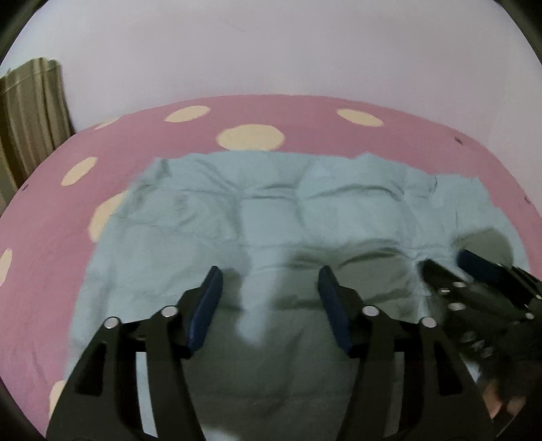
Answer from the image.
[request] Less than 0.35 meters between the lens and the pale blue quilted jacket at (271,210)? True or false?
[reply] true
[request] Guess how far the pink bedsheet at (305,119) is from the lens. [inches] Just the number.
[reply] 14.8
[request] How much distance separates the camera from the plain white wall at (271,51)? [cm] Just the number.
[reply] 42.9
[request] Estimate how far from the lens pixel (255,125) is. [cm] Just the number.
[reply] 35.5
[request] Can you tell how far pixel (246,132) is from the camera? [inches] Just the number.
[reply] 13.2
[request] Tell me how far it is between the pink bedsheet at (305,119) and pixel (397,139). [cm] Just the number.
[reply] 19.7
